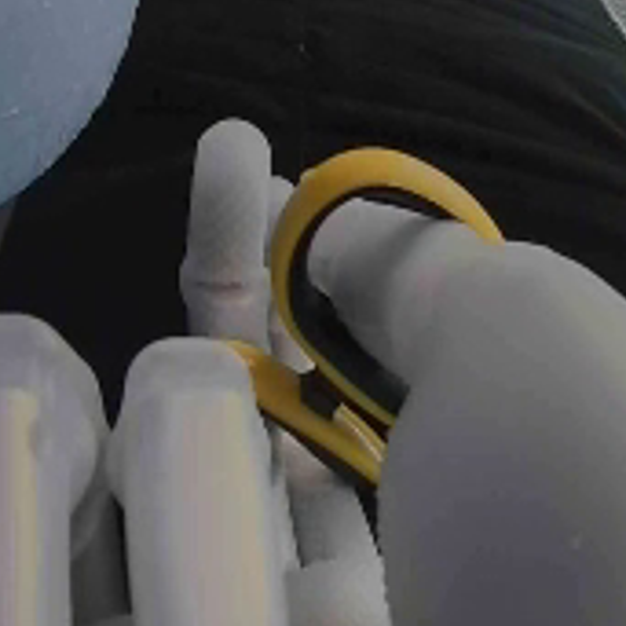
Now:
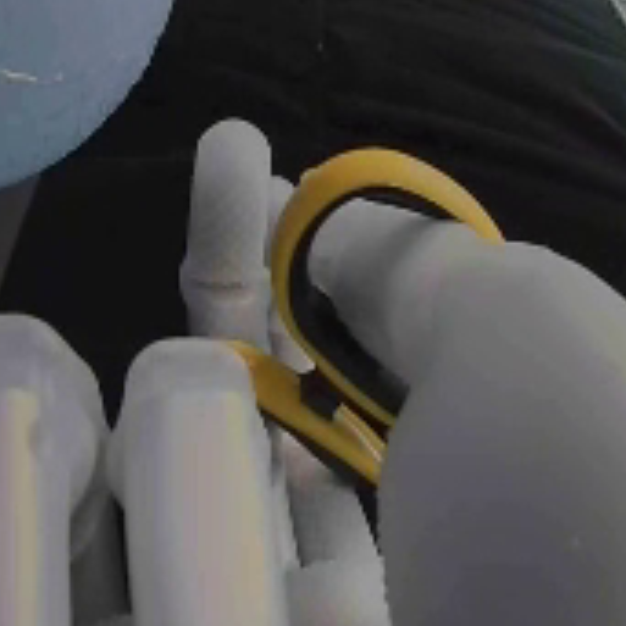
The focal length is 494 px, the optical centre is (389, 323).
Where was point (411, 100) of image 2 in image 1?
[395, 99]
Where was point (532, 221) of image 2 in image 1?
[524, 217]
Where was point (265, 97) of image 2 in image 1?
[247, 101]
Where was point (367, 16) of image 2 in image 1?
[349, 16]
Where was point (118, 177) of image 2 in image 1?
[101, 189]
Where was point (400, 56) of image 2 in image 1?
[383, 55]
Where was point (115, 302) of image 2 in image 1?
[100, 315]
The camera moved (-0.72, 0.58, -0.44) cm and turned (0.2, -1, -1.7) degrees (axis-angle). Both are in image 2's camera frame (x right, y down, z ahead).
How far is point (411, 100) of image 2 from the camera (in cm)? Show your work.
In image 1: (395, 99)
Lens distortion: too large to triangulate
Depth by eye ~ 106.4 cm
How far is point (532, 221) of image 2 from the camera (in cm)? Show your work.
In image 1: (524, 217)
Lens distortion: too large to triangulate
Depth by eye ~ 102.1 cm
